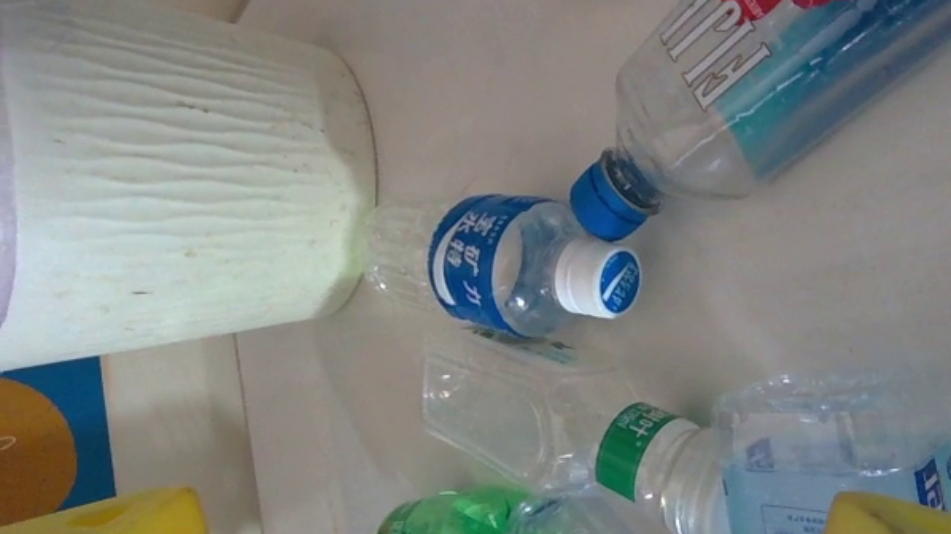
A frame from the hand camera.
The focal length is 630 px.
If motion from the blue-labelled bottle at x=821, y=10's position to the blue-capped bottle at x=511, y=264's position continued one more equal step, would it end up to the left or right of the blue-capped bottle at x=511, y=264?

Left

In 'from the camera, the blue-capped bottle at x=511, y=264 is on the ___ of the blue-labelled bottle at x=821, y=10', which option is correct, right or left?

Left

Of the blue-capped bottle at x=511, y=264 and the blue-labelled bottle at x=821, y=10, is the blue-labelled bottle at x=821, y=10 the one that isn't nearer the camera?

No

